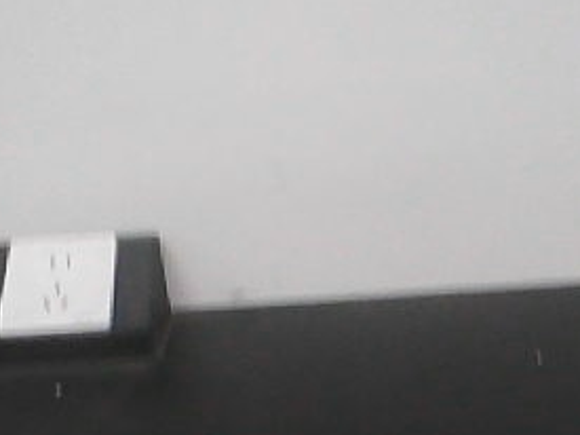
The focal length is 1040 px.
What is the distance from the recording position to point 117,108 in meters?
0.809

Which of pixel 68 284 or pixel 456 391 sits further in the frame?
pixel 68 284

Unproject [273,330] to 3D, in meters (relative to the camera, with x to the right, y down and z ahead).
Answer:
(-0.013, 0.089, 0.809)

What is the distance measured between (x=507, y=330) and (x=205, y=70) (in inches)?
11.86

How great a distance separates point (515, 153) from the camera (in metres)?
0.815

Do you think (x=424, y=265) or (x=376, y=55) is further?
(x=424, y=265)

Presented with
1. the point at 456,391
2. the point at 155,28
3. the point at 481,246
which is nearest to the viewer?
the point at 456,391

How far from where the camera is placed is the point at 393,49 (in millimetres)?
790

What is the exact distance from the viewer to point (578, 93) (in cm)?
79.8

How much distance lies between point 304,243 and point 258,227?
0.040 m

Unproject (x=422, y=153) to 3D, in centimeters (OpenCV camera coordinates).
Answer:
(10.4, -5.0, 81.6)

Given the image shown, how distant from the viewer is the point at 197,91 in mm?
803

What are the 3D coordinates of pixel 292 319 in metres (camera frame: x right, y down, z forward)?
(0.002, 0.082, 0.826)

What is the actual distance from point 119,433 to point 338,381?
15.5 cm

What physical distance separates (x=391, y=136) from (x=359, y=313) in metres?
0.142

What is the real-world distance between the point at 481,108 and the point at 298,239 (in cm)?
17.8

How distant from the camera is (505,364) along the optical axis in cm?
72.6

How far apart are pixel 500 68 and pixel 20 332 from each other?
41.4 centimetres

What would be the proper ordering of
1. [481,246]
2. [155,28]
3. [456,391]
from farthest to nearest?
1. [481,246]
2. [155,28]
3. [456,391]

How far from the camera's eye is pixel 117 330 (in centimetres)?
77.8

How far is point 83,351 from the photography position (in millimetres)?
779

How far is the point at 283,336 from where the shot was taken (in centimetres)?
79.5

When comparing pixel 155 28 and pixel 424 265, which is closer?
pixel 155 28
